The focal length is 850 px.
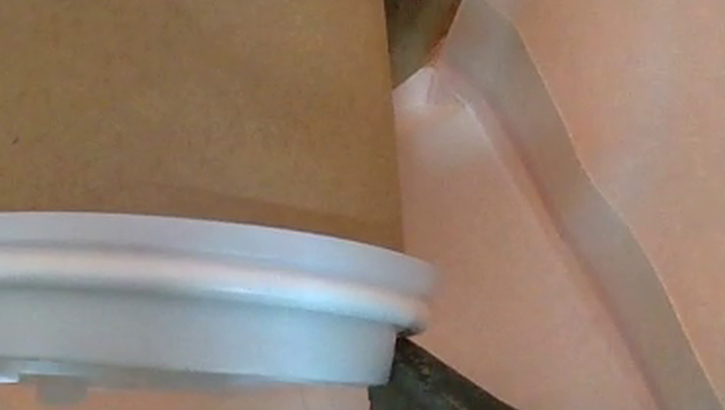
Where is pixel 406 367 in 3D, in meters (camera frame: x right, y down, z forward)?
(0.006, 0.024, 0.126)

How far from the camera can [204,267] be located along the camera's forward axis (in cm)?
10.0

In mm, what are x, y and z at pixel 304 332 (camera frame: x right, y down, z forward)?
(-8, 16, 110)

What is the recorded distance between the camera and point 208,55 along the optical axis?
11.6cm

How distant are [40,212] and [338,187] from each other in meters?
0.042

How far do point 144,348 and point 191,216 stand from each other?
1.8 cm

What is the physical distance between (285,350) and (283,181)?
0.074 ft

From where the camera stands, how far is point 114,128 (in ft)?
0.355

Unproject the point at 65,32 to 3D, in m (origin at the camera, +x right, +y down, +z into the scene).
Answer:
(-0.042, -0.024, 0.115)

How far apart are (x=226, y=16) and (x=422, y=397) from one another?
59 mm

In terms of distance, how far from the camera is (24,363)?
10.9 cm

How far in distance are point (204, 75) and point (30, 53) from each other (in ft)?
0.084

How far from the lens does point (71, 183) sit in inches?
4.16

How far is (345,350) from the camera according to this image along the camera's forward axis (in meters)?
0.115

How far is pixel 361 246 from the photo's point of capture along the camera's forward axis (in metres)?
0.111

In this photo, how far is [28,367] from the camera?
4.33 inches

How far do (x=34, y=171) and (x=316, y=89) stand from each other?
0.137 ft

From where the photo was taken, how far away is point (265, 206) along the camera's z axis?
0.366 feet
